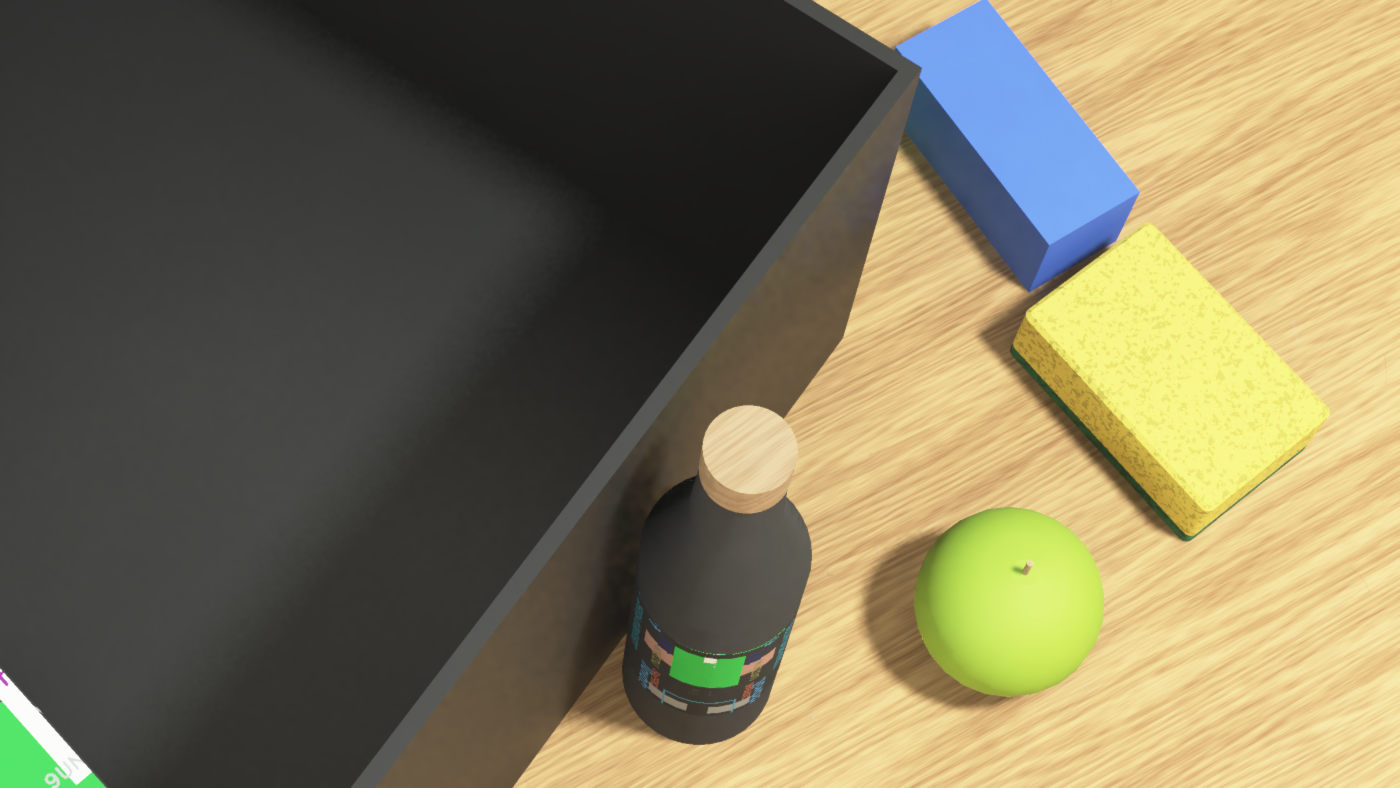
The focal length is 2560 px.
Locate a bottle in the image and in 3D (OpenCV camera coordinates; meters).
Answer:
(718, 584), at (0.006, 0.064, 0.857)

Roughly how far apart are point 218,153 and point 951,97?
311 millimetres

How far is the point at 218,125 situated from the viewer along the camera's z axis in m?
1.093

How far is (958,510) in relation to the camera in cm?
105.0

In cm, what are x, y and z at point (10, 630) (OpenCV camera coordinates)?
(-26.8, 9.2, 99.8)

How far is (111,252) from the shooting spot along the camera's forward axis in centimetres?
106.6

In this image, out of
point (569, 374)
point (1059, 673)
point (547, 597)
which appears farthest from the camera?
point (569, 374)

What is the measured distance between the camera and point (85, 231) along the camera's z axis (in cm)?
106.9

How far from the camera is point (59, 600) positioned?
3.294 ft

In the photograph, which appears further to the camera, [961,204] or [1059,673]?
[961,204]

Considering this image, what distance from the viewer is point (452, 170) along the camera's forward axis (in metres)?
1.092

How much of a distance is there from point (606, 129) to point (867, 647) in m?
0.234

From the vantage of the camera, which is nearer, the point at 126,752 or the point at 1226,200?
the point at 126,752

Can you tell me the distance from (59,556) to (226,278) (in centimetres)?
13.6

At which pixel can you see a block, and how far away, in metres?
(1013, 147), 1.068 metres

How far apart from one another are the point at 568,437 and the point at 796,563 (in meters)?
0.199

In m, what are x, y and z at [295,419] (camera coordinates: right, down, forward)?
(-0.164, 0.010, 1.042)

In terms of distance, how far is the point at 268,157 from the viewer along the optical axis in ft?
3.571

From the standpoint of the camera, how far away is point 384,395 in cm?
104.9
